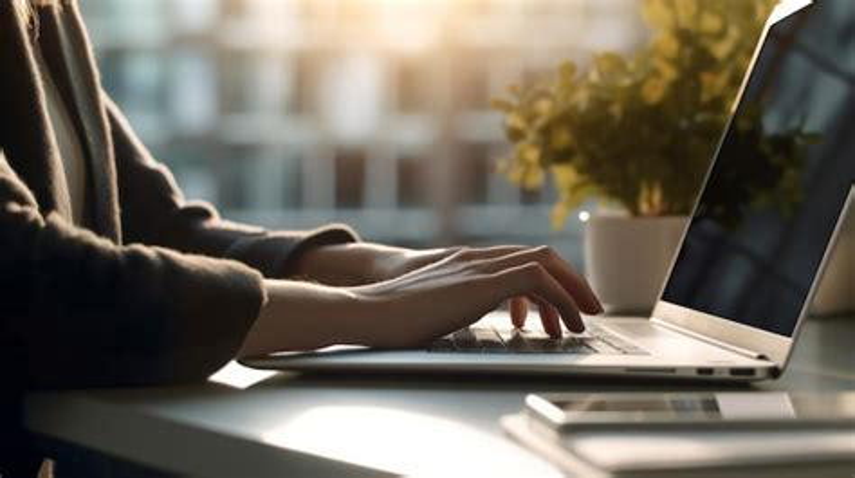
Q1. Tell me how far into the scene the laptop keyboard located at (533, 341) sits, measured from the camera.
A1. 148 cm

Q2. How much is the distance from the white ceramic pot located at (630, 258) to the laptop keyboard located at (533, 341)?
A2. 65 cm

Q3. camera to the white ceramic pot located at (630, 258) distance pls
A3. 212 cm

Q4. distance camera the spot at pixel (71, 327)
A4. 127 cm

